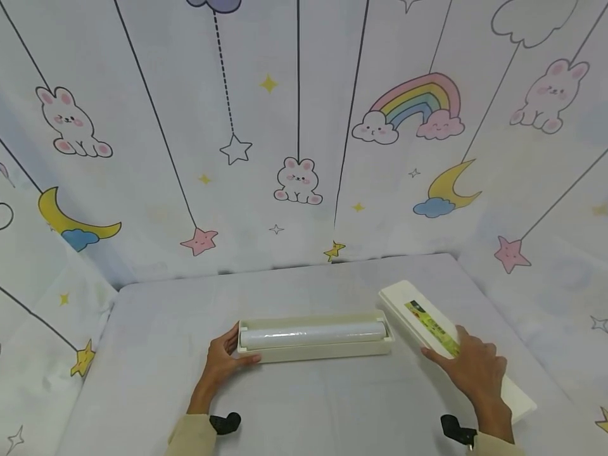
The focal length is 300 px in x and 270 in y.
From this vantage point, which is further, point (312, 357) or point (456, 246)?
point (456, 246)

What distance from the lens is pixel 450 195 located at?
2.585 feet

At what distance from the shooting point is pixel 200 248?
2.544 ft

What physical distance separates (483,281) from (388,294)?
0.31 m

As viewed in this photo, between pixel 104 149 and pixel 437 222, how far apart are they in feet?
2.72

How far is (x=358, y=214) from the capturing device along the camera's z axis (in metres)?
0.80

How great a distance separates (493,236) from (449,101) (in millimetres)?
420

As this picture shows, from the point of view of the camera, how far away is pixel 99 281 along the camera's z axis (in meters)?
0.71

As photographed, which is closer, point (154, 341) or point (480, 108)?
point (480, 108)

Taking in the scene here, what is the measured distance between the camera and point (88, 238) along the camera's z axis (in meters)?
0.70

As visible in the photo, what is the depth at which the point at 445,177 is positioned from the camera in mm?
745

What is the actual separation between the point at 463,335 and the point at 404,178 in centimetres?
40.4

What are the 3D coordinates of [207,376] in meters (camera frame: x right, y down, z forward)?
(-0.189, 0.322, 0.571)

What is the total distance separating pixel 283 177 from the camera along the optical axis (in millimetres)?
668

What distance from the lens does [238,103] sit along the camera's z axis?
21.11 inches

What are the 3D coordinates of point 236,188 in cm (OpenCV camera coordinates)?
(-15.7, -10.1, 68.2)

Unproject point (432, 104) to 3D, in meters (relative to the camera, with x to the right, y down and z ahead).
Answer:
(0.251, -0.269, 0.599)

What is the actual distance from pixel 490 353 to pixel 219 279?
66.7 centimetres

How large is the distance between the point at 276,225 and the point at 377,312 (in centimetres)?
37.0

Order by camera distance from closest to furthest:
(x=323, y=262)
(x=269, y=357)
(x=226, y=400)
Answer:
(x=226, y=400) < (x=269, y=357) < (x=323, y=262)

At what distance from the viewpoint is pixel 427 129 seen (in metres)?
0.64

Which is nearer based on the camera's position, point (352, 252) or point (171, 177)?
point (171, 177)

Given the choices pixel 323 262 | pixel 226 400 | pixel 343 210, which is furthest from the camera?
pixel 323 262
